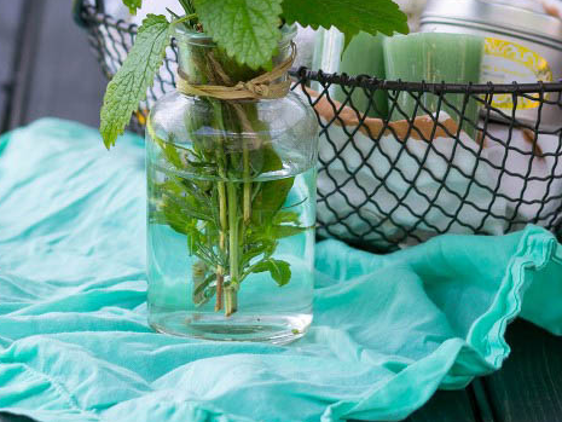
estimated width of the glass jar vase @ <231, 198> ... 7.8 cm
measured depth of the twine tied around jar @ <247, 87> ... 90.5 cm
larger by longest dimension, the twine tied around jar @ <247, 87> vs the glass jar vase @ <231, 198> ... the glass jar vase
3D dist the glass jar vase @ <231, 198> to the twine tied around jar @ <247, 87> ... 5.6 cm
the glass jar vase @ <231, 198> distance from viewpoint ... 92.3 cm
